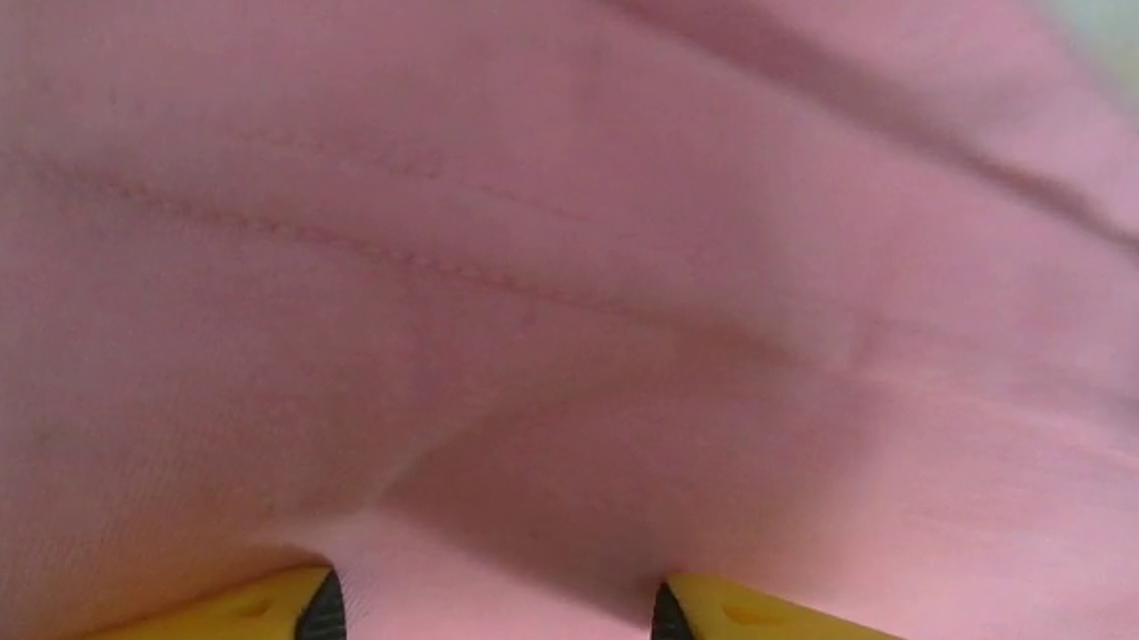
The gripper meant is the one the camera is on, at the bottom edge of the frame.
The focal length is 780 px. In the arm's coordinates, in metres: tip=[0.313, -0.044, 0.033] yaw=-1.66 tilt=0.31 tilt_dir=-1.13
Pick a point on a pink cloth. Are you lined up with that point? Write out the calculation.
Pink cloth: at (519, 230)
Going straight down, the gripper lands at: (482, 573)
Error right in the picture ≈ 0.005 m
Error up in the picture ≈ 0.044 m
Picture right, in the arm's axes = (cos(yaw), sin(yaw)) = (cos(-1.66), sin(-1.66)) = (-0.089, -0.996)
Picture up, in the arm's axes = (-sin(yaw), cos(yaw)) = (0.996, -0.089)
Move = error right × picture right + error up × picture up = 0.005 × (-0.089, -0.996) + 0.044 × (0.996, -0.089) = (0.043, -0.009) m
New position = tip + move = (0.313, -0.044) + (0.043, -0.009) = (0.356, -0.053) m
Length of the move = √(0.043² + (-0.009)²) = 0.044 m
Lined up (within 0.02 m)? 0.044 ≥ 0.02, so no
